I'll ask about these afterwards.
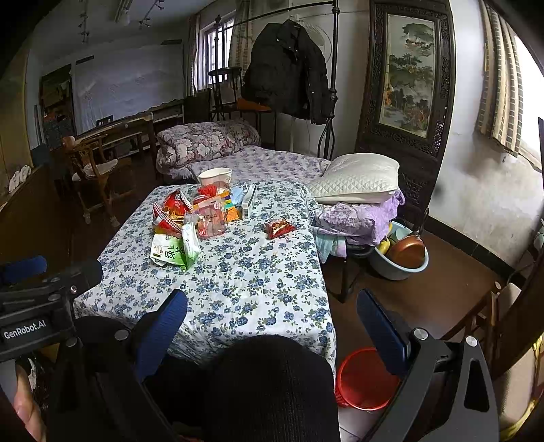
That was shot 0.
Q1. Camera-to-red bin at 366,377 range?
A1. 53.4 cm

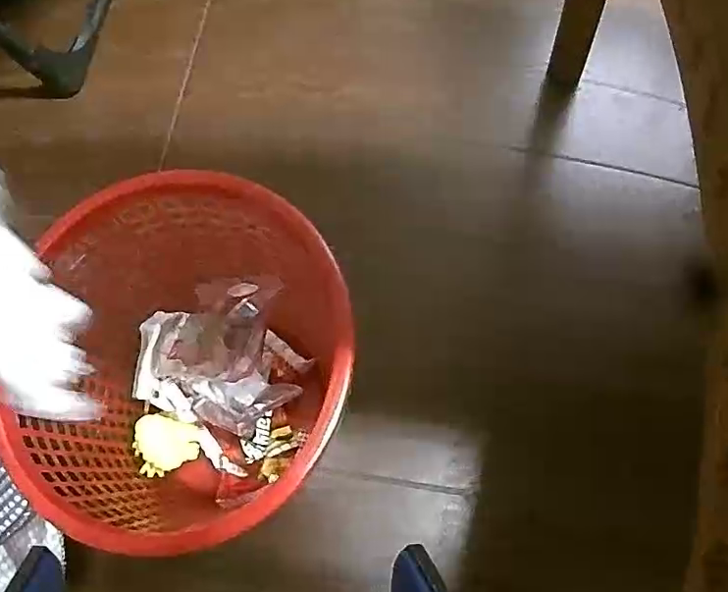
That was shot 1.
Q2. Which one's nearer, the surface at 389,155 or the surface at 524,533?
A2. The surface at 524,533

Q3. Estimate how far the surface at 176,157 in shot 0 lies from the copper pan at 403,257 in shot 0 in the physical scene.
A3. 153.1 cm

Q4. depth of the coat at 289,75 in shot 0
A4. 102.8 cm

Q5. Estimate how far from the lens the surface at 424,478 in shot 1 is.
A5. 44.1 cm

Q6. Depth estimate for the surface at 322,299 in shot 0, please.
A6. 31.8 cm

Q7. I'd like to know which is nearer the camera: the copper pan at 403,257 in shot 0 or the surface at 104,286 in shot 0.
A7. The surface at 104,286 in shot 0

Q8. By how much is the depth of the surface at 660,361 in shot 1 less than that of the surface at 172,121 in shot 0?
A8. 259.0 cm

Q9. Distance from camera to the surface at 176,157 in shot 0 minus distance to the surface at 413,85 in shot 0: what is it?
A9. 48.6 cm

